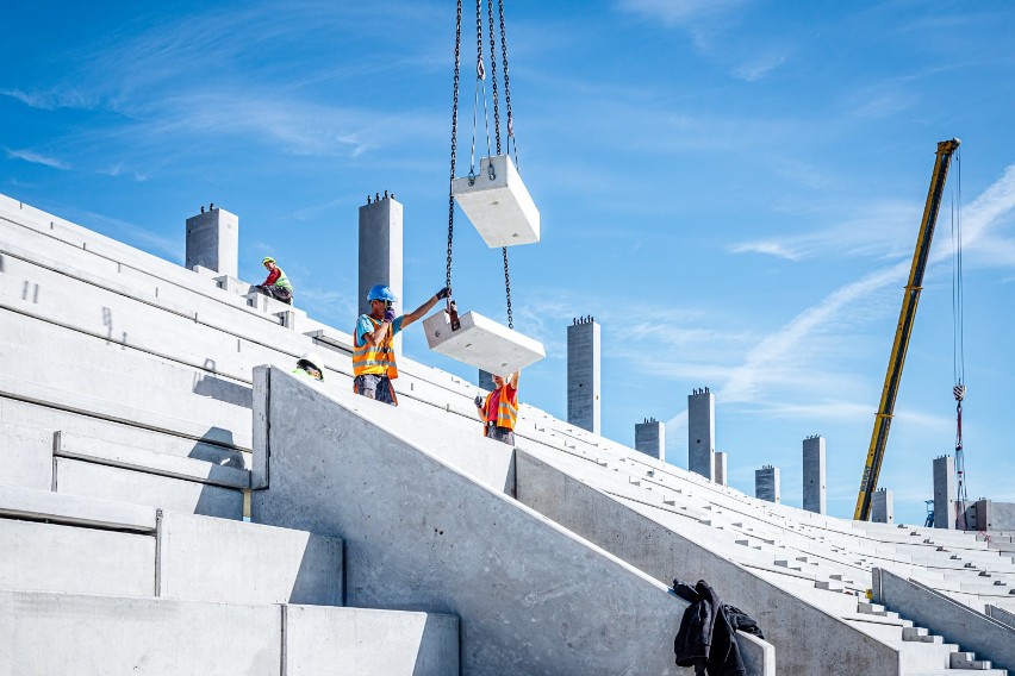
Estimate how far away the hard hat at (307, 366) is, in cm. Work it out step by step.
Edge pixels: (295, 363), (324, 372)
Real size ≈ 24.1 cm
Size in the image = √((324 - 295)² + (372 - 363)²) = 30 px
Focal length ≈ 1140 px
Distance = focal length · real size / size in the image = 1140 · 24.1 / 30 = 915.8 cm
